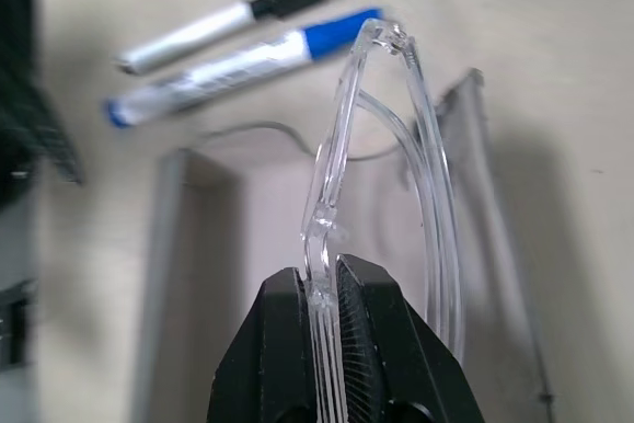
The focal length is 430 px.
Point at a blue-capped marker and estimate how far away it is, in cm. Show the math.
Position in the image: (303, 46)
Opposite edges: (240, 51), (251, 83)
Span in the image = √((251 − 240)² + (83 − 51)²) = 34 px
Real span ≈ 1.4 cm
Depth = focal length × real span ÷ span in the image = 430 × 1.4 ÷ 34 = 17.7 cm
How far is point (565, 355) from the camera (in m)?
0.125
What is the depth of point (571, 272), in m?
0.132
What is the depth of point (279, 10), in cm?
20.0
